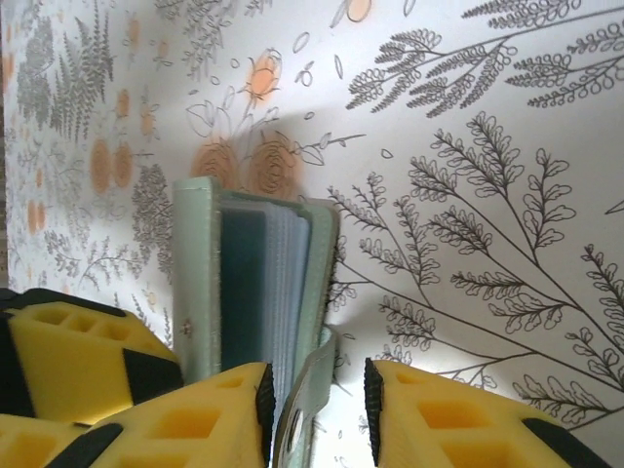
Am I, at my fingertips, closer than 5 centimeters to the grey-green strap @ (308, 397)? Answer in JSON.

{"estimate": true}

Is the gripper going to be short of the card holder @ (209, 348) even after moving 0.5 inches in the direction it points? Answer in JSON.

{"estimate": true}

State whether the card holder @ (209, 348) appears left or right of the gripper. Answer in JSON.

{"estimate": "left"}

